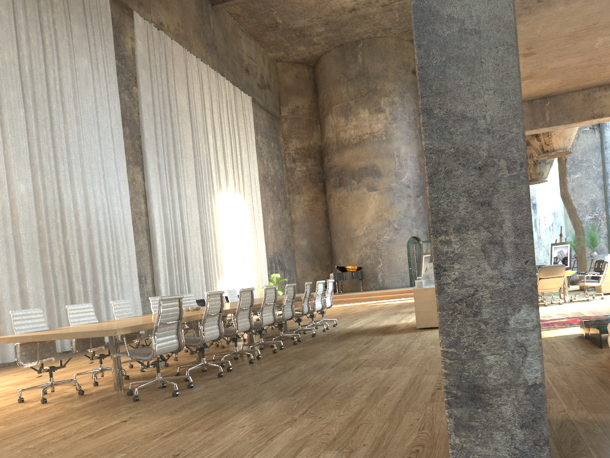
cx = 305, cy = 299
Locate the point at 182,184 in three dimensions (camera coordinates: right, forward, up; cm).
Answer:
(-366, 1567, 345)

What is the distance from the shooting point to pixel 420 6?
2431mm

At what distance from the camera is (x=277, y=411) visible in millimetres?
4286

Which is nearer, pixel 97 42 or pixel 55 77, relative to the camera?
pixel 55 77

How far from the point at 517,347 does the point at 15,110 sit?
1081 centimetres

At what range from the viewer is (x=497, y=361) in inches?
95.3

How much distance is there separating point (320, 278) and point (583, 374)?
21.3m

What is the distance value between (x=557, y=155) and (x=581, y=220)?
2.41 meters

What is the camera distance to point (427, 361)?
593cm

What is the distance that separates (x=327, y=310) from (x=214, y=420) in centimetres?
1328

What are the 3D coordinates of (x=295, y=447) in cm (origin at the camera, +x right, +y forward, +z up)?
(-6, 330, -93)

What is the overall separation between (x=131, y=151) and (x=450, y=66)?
41.8 ft

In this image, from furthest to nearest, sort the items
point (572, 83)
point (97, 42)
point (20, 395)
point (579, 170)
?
point (579, 170) → point (97, 42) → point (572, 83) → point (20, 395)

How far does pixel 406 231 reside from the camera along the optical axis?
2372 centimetres

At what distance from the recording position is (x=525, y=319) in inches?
93.4

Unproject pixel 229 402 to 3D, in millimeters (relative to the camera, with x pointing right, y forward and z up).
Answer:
(-687, 4774, -938)

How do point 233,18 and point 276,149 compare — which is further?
point 276,149

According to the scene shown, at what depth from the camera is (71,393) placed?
6.05m

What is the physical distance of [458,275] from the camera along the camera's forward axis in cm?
245

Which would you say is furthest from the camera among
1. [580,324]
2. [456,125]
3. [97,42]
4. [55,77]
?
[97,42]

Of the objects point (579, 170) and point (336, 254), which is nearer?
point (579, 170)

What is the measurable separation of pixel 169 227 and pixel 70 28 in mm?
5221

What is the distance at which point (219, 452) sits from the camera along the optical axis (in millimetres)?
3346
